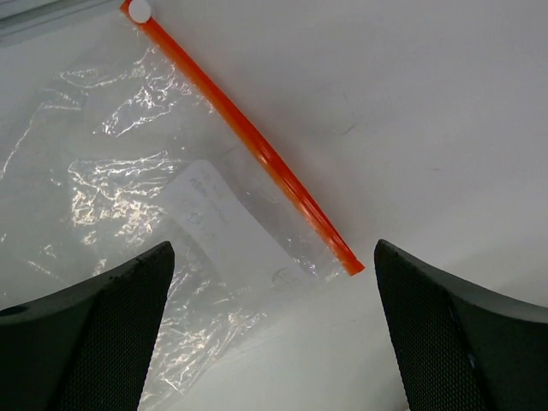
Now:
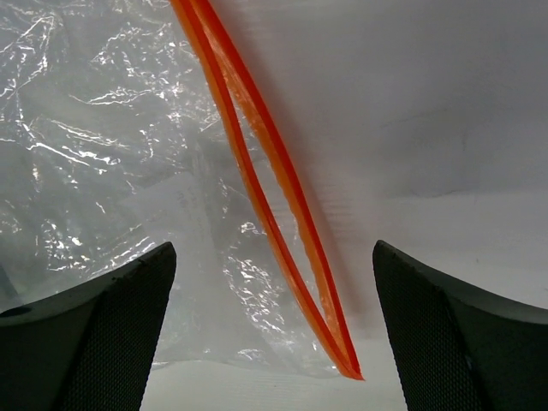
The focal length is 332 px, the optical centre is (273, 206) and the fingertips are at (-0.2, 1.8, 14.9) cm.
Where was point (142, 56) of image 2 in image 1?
[156, 94]
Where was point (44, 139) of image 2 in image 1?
[82, 176]
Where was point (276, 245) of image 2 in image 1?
[285, 185]
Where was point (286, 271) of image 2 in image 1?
[298, 202]
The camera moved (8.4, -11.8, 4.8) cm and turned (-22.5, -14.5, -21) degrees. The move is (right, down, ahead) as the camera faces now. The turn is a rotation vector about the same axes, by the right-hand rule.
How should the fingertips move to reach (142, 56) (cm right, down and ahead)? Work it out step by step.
Same point in image 1: (156, 94)
Lens distortion: small
Corrected for the turn = (156, 94) rotated by (22.5, 14.5, 21) degrees = (310, -102)
Parallax in x = 310 - 142 = 168 px
Pixels from centre = 310 - 273 = 37 px
Depth = (focal length · move right - pixels from centre · move ahead) / parallax = (332 · 8.4 - 37 · 4.8) / 168 = (2788.8 - 177.6) / 168 = 2611.2 / 168 = 15.5 cm
Right of the camera = (x - centre x) · depth / focal length = (142 - 273) · 15.5 / 332 = -6.1 cm
Down from the camera = (y - centre y) · depth / focal length = (56 - 206) · 15.5 / 332 = -7.0 cm
Offset = (right, down, depth) - fingertips = (-6.1, -7.0, 15.5) - (-0.2, 1.8, 14.9) = (-5.9, -8.8, 0.6) cm
Between the fingers? no
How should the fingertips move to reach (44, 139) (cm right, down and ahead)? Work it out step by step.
Same point in image 1: (82, 176)
Lens distortion: small
Corrected for the turn = (82, 176) rotated by (22.5, 14.5, 21) degrees = (209, -13)
Parallax in x = 209 - 44 = 165 px
Pixels from centre = 209 - 273 = -64 px
Depth = (focal length · move right - pixels from centre · move ahead) / parallax = (332 · 8.4 - (-64) · 4.8) / 165 = (2788.8 - (-307.2)) / 165 = 3096 / 165 = 18.8 cm
Right of the camera = (x - centre x) · depth / focal length = (44 - 273) · 18.8 / 332 = -13.0 cm
Down from the camera = (y - centre y) · depth / focal length = (139 - 206) · 18.8 / 332 = -3.8 cm
Offset = (right, down, depth) - fingertips = (-13.0, -3.8, 18.8) - (-0.2, 1.8, 14.9) = (-12.8, -5.6, 3.9) cm
Between the fingers? no
